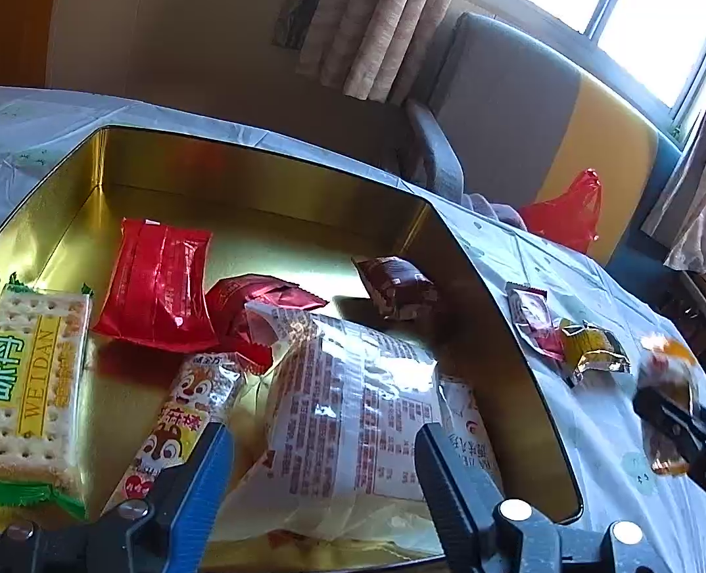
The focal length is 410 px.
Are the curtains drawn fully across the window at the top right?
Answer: No, the window is left uncovered and light is coming in.
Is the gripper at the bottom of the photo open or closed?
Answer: The gripper is open, with its two fingers apart.
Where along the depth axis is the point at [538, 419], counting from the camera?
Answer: approximately 7.4 in
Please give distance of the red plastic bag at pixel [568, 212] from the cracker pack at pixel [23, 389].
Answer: approximately 34.4 in
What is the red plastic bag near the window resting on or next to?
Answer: Next to the sofa's backrest
